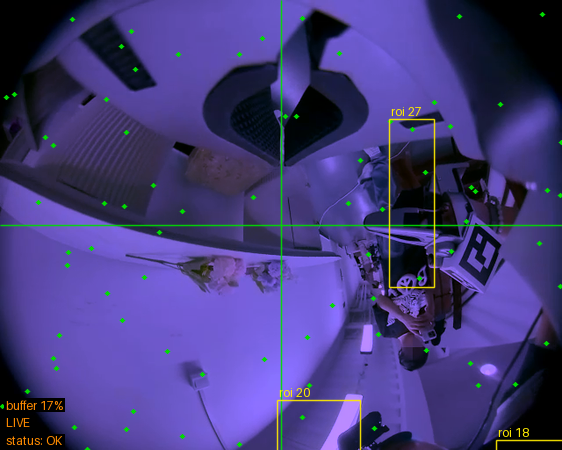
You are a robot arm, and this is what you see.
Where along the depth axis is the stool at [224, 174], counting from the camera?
0.467 m
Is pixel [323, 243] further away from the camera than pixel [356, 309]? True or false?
false
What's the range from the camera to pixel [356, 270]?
4.655 m
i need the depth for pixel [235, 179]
0.501 m
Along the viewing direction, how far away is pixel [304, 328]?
1.270 m
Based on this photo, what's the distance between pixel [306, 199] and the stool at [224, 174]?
0.388 m
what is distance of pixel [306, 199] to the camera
0.636 m
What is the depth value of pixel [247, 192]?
0.695 m
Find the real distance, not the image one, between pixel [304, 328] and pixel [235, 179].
1.585 m
